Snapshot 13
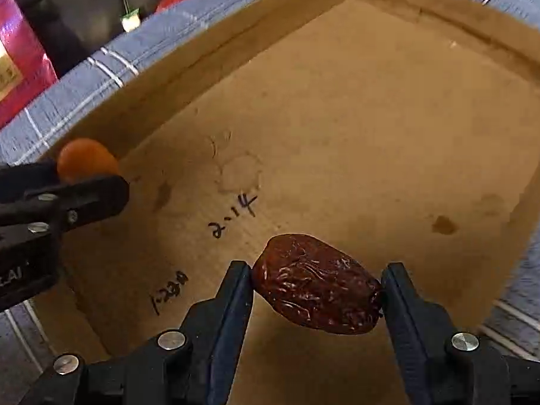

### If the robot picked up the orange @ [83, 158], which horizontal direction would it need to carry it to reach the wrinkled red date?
Right.

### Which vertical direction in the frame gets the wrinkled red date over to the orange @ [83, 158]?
Up.

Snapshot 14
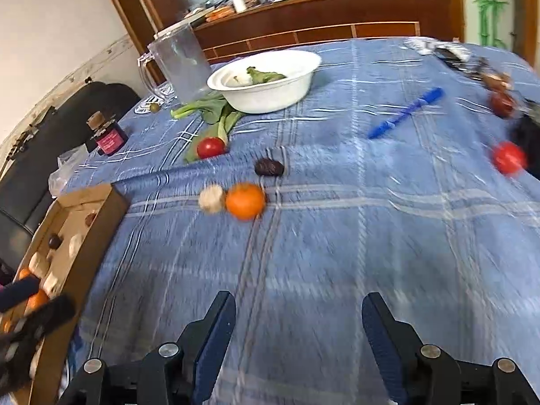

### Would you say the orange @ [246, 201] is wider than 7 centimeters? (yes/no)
No.

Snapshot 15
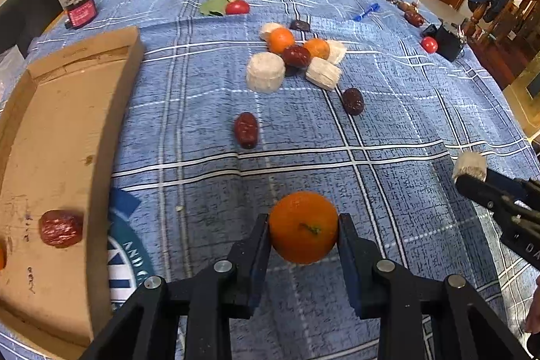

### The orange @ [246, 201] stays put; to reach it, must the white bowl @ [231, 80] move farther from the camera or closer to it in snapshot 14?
Closer.

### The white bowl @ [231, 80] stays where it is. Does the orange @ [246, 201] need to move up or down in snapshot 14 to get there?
Up.

